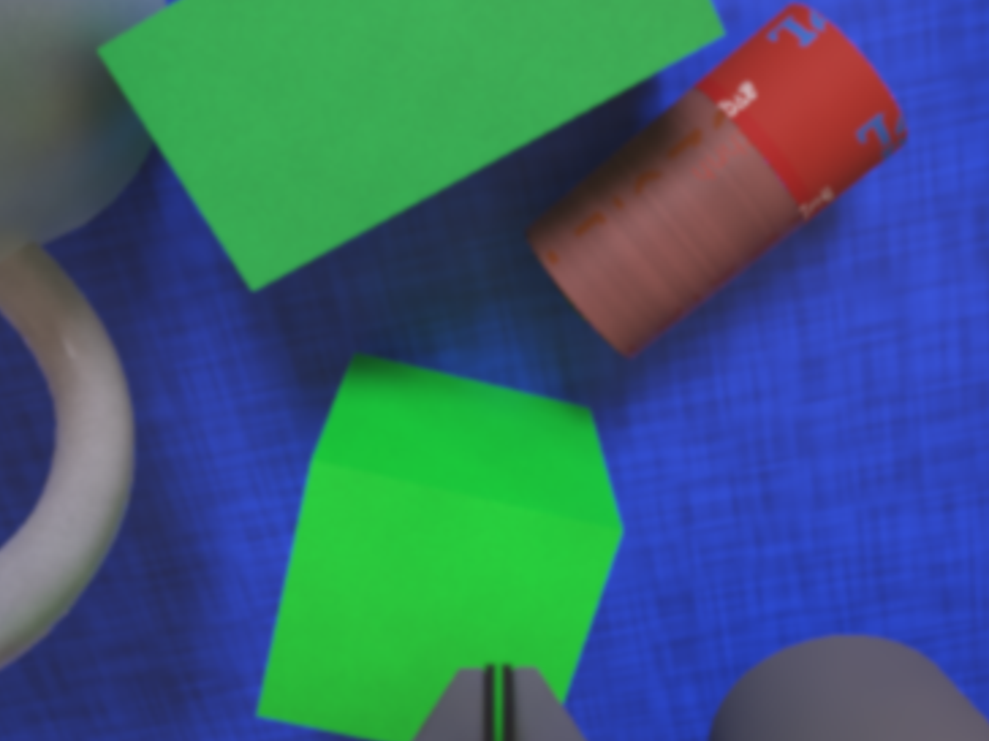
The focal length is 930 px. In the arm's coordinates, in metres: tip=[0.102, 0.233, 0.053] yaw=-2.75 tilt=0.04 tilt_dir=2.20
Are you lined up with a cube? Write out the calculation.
Cube: at (438, 549)
Where the gripper would land: (496, 611)
Error right in the image: about -0.008 m
Error up in the image: about 0.010 m
Image right, in the arm's axes = (cos(yaw), sin(yaw)) = (cos(-2.75), sin(-2.75)) = (-0.924, -0.382)
Image up, in the arm's axes = (-sin(yaw), cos(yaw)) = (0.382, -0.924)
Move = error right * image right + error up * image up = -0.008 * (-0.924, -0.382) + 0.010 * (0.382, -0.924) = (0.011, -0.006) m
New position = tip + move = (0.102, 0.233) + (0.011, -0.006) = (0.113, 0.227) m
Distance to move = sqrt(0.011^2 + (-0.006)^2) = 0.013 m
Lined up (within 0.02 m)? 0.013 < 0.02, so yes
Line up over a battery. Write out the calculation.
Battery: at (718, 180)
Where the gripper would land: (496, 611)
Error right in the image: about 0.031 m
Error up in the image: about 0.056 m
Image right, in the arm's axes = (cos(yaw), sin(yaw)) = (cos(-2.75), sin(-2.75)) = (-0.924, -0.382)
Image up, in the arm's axes = (-sin(yaw), cos(yaw)) = (0.382, -0.924)
Move = error right * image right + error up * image up = 0.031 * (-0.924, -0.382) + 0.056 * (0.382, -0.924) = (-0.007, -0.064) m
New position = tip + move = (0.102, 0.233) + (-0.007, -0.064) = (0.095, 0.169) m
Distance to move = sqrt((-0.007)^2 + (-0.064)^2) = 0.064 m
Lined up before the move (within 0.02 m)? 0.064 >= 0.02, so no
